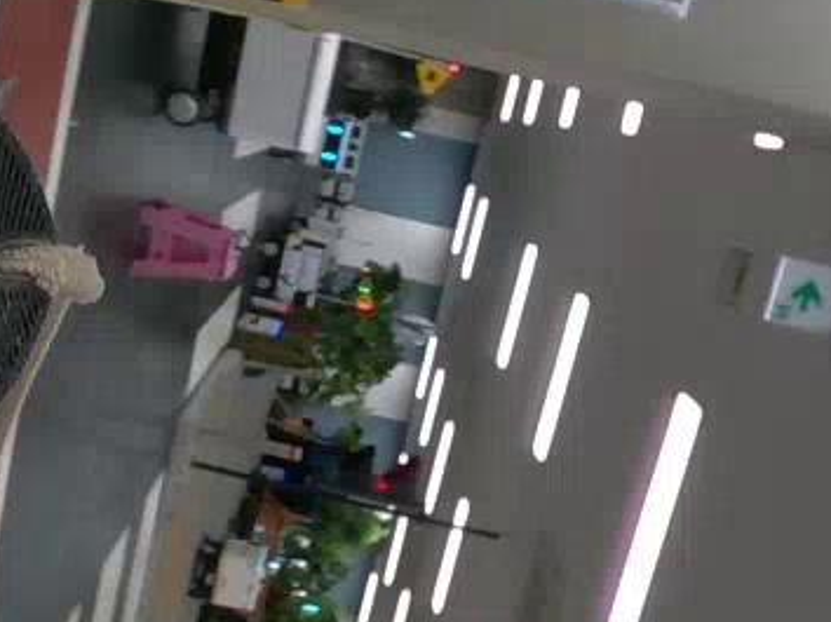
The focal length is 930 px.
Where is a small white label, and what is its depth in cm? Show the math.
Position in the image: (806, 301)
Edge pixels: (798, 329), (814, 260)
Span in pixels = sqrt((814 - 798)^2 + (329 - 260)^2) = 71 px
Physical span ≈ 23.3 cm
Depth = focal length * physical span / span in pixels = 930 * 23.3 / 71 = 305.2 cm
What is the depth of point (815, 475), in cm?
308.4
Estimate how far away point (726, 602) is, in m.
3.510
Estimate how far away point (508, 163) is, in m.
10.188
